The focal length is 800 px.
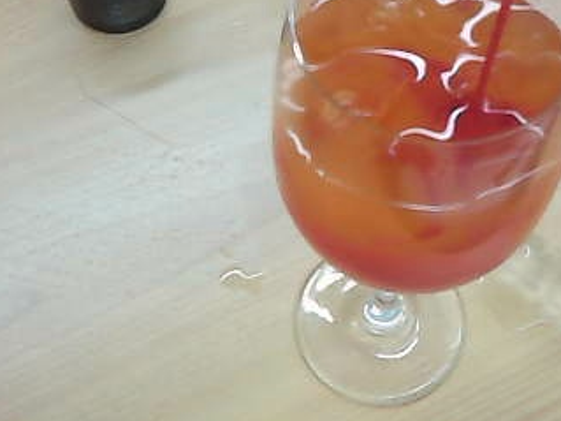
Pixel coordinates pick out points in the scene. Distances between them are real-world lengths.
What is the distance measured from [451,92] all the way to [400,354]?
181 millimetres

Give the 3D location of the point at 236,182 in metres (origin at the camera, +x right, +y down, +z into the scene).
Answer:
(-0.020, -0.013, 0.377)

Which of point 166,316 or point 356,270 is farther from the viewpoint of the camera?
point 166,316

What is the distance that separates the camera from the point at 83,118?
0.396 metres

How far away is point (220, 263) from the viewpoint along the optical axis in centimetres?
35.9

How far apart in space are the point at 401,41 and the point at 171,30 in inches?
10.11

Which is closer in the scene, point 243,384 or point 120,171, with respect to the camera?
point 243,384

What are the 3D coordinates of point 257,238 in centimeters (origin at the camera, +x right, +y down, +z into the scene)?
(-1.0, 1.3, 36.4)

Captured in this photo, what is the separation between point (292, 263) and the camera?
357 millimetres

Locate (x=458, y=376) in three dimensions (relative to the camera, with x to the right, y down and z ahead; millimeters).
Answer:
(75, 70, 331)

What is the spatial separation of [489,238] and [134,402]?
0.199 metres

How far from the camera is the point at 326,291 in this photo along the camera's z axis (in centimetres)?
34.9

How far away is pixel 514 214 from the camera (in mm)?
179

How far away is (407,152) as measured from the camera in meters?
0.157

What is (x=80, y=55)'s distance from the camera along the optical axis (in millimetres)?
413

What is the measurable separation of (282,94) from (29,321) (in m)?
0.214

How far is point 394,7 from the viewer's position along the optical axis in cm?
18.3

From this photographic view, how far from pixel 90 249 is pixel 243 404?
10.0cm

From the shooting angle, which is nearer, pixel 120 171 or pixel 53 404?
pixel 53 404

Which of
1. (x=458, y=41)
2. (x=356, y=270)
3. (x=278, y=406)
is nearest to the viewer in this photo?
(x=458, y=41)

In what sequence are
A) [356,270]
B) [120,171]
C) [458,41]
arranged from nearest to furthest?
1. [458,41]
2. [356,270]
3. [120,171]

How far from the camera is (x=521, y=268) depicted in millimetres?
350

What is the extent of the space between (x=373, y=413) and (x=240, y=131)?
0.490ft
